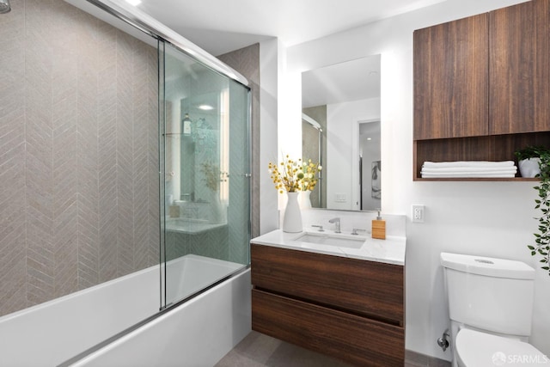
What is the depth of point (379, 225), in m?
1.81
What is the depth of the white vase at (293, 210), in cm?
203.9
